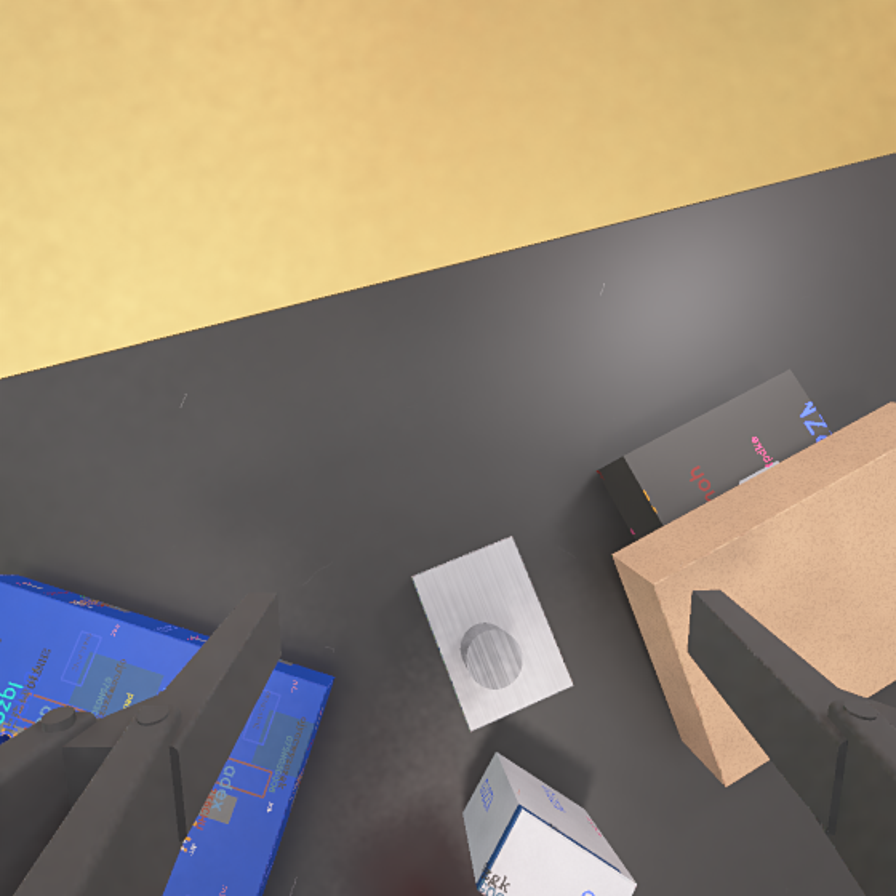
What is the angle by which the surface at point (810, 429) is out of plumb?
approximately 90°

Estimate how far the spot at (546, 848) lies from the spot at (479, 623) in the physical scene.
approximately 8.2 cm

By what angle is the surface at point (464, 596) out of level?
approximately 0°

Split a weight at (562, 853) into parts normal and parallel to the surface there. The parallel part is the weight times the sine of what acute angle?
approximately 0°

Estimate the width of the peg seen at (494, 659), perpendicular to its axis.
approximately 2.1 cm

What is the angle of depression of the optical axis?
approximately 78°

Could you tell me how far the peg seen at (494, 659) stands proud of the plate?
approximately 3.0 cm

